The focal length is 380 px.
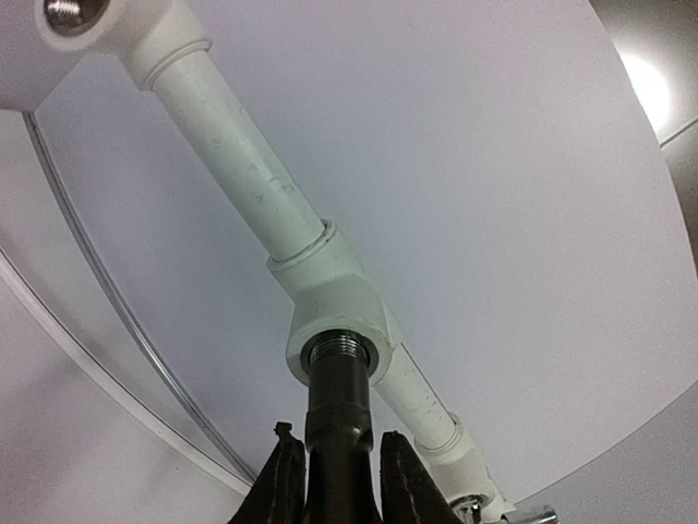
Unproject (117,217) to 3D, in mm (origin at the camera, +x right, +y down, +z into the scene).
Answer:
(-361, -73, 531)

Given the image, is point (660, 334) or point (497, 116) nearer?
point (497, 116)

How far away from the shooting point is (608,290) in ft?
1.702

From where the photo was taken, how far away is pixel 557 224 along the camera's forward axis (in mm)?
502

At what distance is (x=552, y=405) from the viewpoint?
0.564 metres

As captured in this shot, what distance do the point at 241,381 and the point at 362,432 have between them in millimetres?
529

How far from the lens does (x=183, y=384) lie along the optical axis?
58.4 cm

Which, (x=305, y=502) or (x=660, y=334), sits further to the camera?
(x=660, y=334)

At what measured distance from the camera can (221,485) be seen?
0.506 meters

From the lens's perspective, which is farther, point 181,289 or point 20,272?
point 181,289

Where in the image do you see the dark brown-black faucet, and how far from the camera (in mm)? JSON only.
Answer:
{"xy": [340, 399], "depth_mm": 106}

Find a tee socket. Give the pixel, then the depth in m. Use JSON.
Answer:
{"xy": [333, 323], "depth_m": 0.132}

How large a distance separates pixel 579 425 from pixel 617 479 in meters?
0.154

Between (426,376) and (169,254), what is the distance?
441mm

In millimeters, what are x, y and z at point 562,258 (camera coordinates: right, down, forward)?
(341, -7, 512)

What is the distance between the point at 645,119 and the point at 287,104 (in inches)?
23.19

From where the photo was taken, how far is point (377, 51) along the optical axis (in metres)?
0.464

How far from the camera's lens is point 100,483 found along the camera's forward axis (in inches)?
12.76

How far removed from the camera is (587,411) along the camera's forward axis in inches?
22.25
